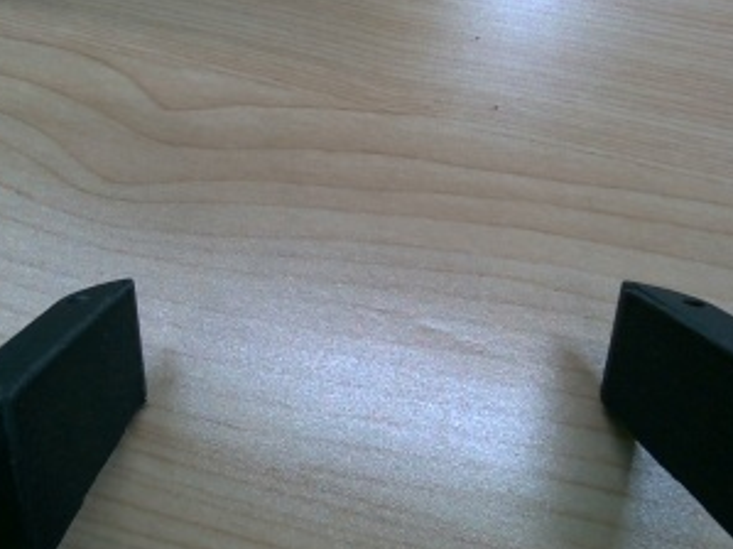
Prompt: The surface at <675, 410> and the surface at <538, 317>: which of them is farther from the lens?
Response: That's the surface at <538, 317>.

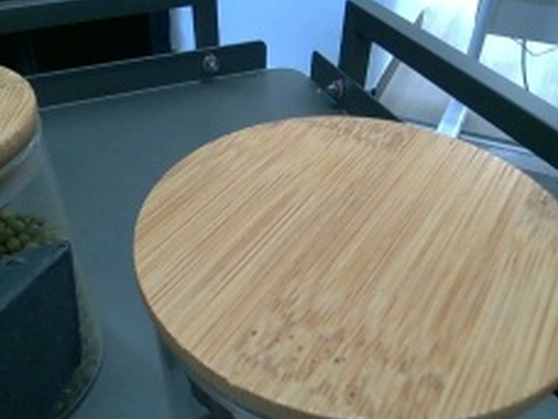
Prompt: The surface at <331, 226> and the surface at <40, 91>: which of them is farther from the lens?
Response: That's the surface at <40, 91>.

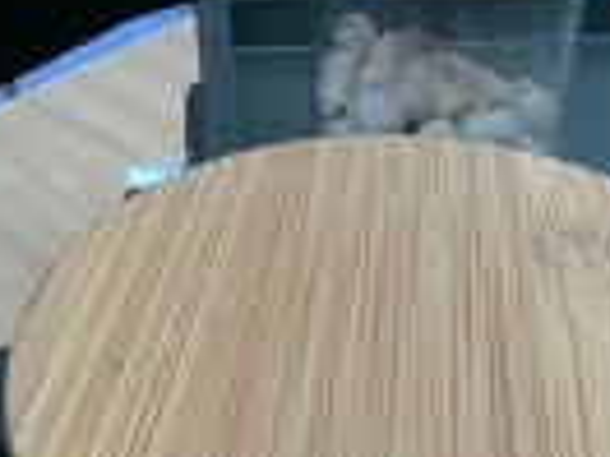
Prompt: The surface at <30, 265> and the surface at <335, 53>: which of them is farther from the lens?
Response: That's the surface at <30, 265>.

